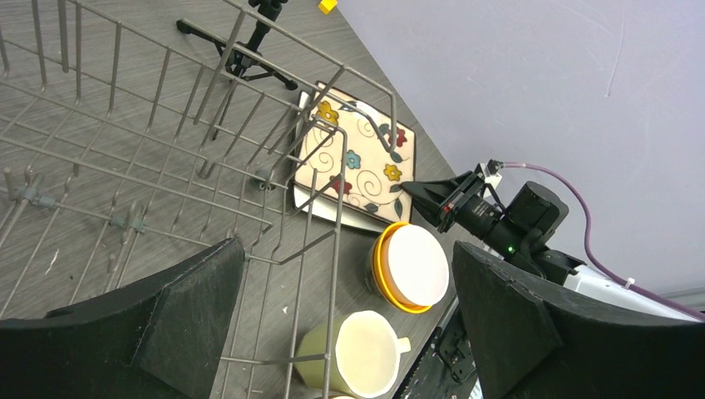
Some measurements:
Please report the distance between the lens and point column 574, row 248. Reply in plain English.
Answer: The estimated depth of point column 574, row 248 from the camera is 0.779 m.
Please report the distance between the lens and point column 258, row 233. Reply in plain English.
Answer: The estimated depth of point column 258, row 233 from the camera is 0.470 m.
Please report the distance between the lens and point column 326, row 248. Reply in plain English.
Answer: The estimated depth of point column 326, row 248 from the camera is 0.524 m.
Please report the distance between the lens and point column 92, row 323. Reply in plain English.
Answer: The estimated depth of point column 92, row 323 from the camera is 0.062 m.
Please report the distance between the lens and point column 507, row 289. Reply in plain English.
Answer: The estimated depth of point column 507, row 289 from the camera is 0.095 m.
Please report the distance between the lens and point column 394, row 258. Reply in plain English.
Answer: The estimated depth of point column 394, row 258 from the camera is 0.468 m.
